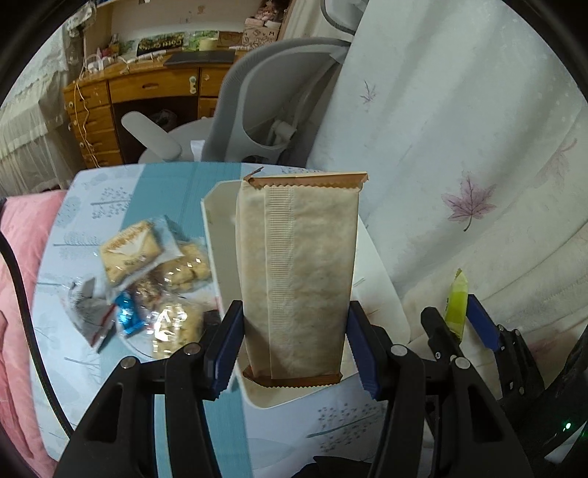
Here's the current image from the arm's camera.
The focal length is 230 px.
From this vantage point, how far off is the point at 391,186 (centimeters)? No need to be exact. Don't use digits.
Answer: Thirty-two centimetres
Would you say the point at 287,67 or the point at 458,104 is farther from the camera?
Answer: The point at 287,67
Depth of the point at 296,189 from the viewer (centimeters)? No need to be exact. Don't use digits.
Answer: Nine centimetres
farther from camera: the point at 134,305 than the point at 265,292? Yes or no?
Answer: Yes
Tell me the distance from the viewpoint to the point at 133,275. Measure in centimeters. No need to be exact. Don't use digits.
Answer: Twenty-seven centimetres
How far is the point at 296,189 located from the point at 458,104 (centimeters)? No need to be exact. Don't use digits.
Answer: Twenty-five centimetres
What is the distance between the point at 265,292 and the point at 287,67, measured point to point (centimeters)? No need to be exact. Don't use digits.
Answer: Forty-four centimetres
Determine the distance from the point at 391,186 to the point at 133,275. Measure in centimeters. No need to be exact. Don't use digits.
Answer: Forty-one centimetres
